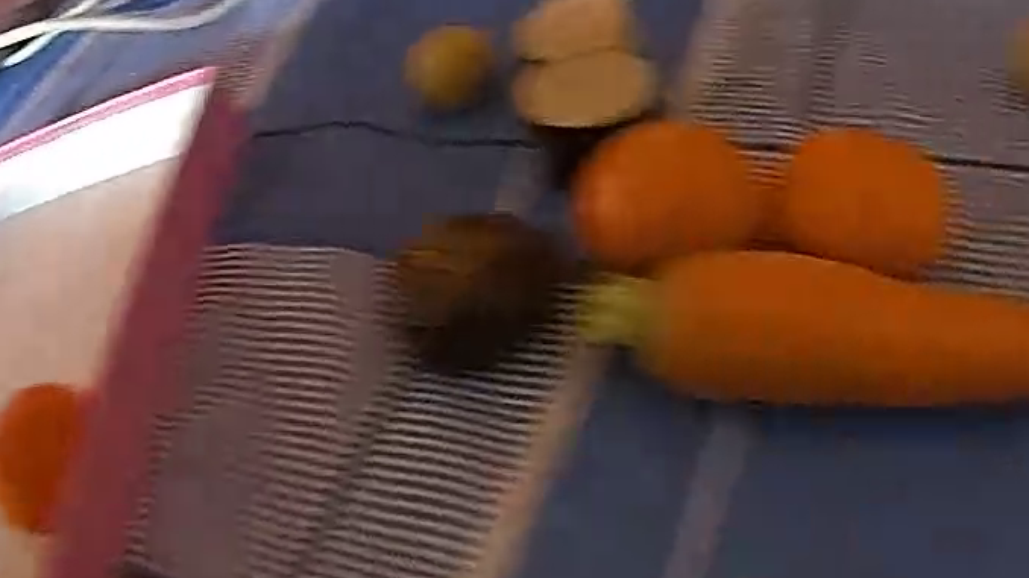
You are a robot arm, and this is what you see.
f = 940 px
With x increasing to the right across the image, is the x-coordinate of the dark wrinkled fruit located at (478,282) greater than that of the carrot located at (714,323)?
No.
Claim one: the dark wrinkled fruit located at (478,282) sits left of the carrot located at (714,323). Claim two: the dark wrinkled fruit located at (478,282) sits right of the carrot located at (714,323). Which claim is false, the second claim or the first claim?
The second claim.
